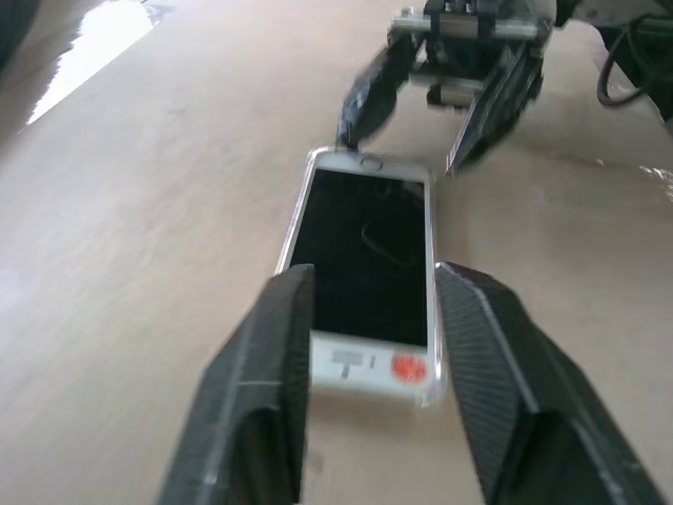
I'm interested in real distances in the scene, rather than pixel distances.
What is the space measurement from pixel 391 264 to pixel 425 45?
0.127 m

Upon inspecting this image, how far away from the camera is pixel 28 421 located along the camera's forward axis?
0.404 feet

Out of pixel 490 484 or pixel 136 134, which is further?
pixel 136 134

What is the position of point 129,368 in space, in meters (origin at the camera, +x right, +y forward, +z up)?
(-0.068, 0.136, -0.038)

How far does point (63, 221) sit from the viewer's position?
0.602ft

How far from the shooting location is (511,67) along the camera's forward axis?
18.8cm

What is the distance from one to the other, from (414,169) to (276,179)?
71 millimetres

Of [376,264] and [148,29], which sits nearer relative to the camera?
[376,264]

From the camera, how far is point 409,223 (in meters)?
0.187

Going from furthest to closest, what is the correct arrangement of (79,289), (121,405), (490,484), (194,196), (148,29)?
(148,29) > (194,196) > (79,289) > (121,405) > (490,484)

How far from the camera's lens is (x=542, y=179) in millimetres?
225

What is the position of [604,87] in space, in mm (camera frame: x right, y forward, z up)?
(184, 282, 114)

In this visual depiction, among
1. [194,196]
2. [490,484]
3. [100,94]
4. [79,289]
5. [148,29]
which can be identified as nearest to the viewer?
[490,484]

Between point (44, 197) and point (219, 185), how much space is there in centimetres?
8.1

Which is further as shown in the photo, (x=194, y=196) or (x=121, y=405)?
(x=194, y=196)

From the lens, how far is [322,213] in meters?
0.189

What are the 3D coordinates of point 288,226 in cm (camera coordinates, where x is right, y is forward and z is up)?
(-2.1, 18.8, 1.2)

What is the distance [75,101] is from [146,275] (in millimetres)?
159

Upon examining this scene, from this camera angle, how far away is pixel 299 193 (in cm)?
20.5

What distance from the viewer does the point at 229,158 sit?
0.222m

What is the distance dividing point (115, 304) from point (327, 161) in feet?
0.388

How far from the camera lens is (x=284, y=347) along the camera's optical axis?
0.066m

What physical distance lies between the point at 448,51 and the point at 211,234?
0.501 ft
